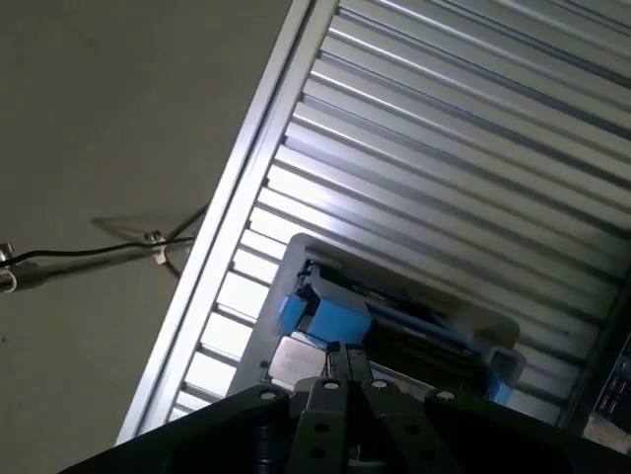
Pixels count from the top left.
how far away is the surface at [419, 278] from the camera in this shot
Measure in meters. 0.349 meters.
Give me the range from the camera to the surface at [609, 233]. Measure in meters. 0.350 meters.
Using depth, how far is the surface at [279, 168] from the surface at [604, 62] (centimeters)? 30.3 centimeters.
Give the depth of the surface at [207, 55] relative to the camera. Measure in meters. 1.152 meters.
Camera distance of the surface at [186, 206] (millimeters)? 1154 millimeters.
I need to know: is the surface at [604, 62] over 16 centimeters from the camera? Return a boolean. True
